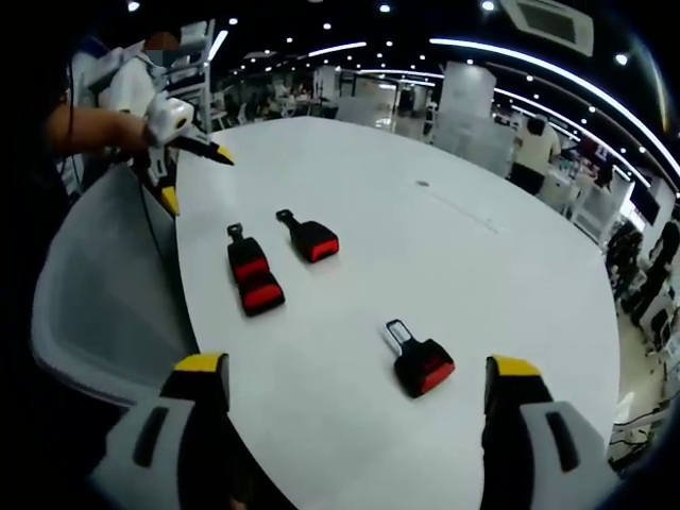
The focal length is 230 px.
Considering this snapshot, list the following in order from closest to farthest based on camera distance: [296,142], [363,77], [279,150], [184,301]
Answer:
[184,301]
[279,150]
[296,142]
[363,77]

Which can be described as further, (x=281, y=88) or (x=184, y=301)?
(x=281, y=88)

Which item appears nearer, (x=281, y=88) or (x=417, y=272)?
(x=417, y=272)

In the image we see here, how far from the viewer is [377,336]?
9.52 inches

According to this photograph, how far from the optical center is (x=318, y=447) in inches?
5.82

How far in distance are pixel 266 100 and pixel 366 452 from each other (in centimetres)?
580.9

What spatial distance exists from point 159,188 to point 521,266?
662 millimetres

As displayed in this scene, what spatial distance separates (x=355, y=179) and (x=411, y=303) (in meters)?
0.401

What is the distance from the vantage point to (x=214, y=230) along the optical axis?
366 mm

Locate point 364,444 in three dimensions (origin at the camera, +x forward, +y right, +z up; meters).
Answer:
(0.153, 0.016, -0.167)

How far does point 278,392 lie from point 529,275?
18.51 inches

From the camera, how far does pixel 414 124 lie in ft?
13.281

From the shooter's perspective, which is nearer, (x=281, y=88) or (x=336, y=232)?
(x=336, y=232)

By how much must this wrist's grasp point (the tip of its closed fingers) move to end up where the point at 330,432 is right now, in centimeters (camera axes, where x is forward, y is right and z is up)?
(3.5, -1.9, -9.5)

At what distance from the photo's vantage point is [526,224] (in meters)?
0.510

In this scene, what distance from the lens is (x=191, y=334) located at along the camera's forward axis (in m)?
0.233

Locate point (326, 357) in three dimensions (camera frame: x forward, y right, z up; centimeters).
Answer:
(21.9, -2.2, -10.1)

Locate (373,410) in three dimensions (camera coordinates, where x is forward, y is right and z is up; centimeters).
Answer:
(17.9, 2.5, -14.4)

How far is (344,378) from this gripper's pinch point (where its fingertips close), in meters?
0.096

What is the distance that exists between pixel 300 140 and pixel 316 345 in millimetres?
952

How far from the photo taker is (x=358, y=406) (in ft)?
0.596

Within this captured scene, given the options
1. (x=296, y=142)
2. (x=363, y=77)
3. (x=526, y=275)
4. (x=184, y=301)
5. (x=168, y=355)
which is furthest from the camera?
(x=363, y=77)

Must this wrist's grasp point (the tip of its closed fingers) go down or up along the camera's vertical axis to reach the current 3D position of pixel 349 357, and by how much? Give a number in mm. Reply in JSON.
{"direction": "down", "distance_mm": 40}

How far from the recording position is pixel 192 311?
237 mm

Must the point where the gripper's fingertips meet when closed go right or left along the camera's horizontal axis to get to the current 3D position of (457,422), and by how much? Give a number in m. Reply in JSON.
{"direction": "right", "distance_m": 0.109}

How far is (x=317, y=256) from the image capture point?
31.3 centimetres

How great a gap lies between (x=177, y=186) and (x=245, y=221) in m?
0.390
